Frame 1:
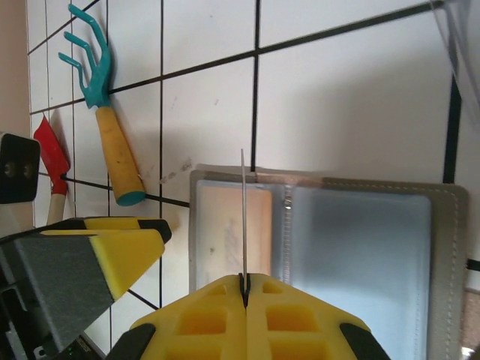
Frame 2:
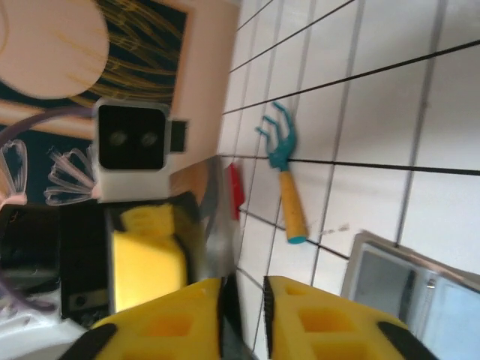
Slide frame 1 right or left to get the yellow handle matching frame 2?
Right.
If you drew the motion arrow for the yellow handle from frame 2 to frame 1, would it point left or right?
Left.
